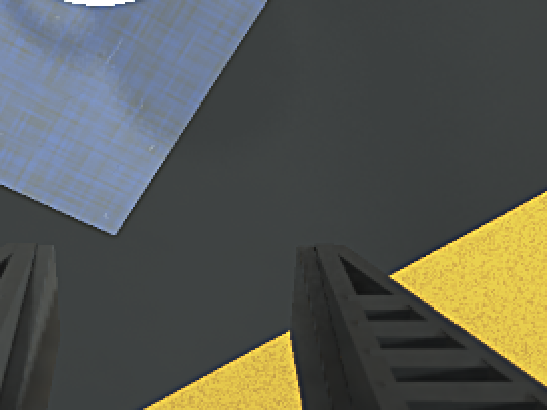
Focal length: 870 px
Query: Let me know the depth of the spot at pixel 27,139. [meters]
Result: roughly 0.421 m
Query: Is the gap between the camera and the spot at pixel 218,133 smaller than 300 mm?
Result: no
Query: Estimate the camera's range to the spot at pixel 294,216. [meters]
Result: roughly 0.466 m
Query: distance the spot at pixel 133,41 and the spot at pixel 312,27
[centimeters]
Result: roughly 8.5 cm
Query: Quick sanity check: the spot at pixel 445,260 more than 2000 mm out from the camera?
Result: no
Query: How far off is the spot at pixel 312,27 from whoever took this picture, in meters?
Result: roughly 0.407 m
